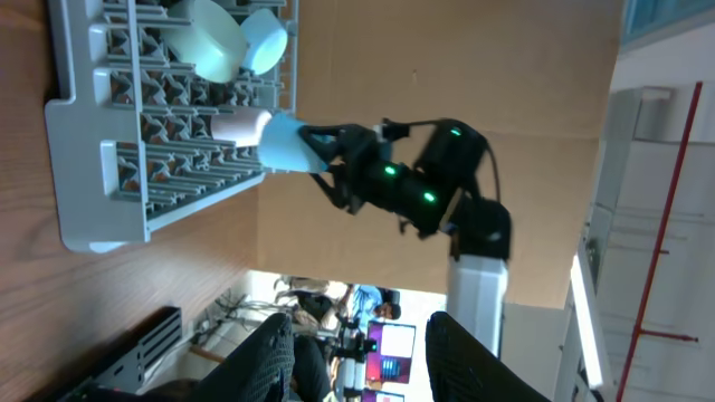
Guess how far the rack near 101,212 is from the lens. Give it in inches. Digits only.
15
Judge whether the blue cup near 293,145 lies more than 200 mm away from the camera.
yes
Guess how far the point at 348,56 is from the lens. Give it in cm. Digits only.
81
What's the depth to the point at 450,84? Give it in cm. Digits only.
79
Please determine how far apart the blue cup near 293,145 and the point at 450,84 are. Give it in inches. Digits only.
18
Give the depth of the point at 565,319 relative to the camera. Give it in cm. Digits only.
341
